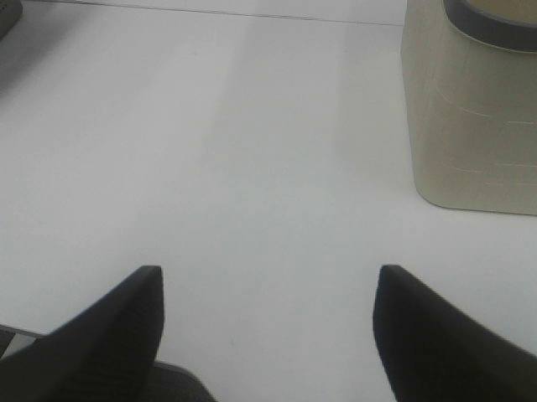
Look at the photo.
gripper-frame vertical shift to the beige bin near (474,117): 0.5 centimeters up.
